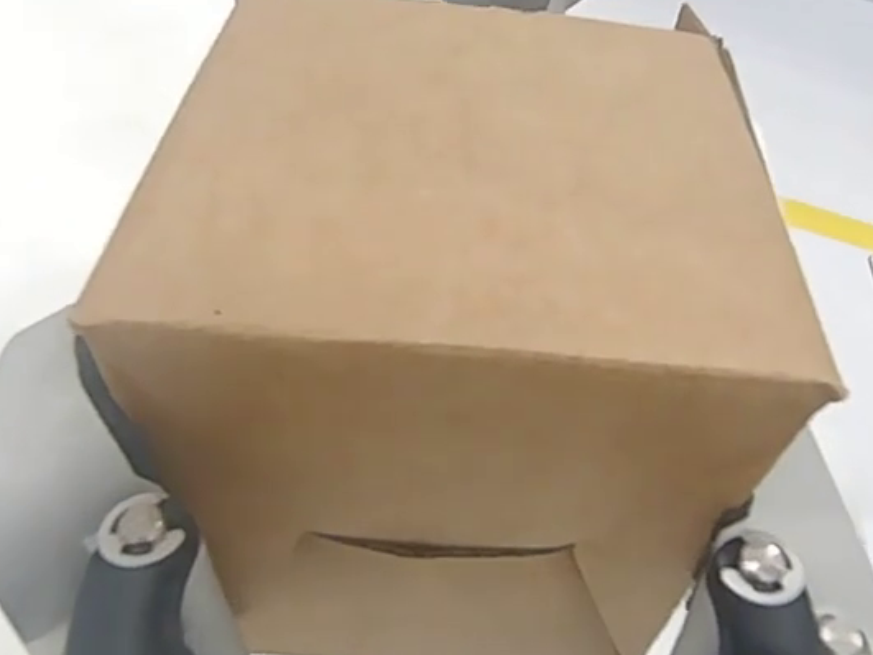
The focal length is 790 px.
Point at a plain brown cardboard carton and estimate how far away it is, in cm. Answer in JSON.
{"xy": [452, 313], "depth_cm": 8.7}
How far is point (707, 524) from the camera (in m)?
0.104
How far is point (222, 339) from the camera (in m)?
0.084
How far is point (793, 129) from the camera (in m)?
1.940
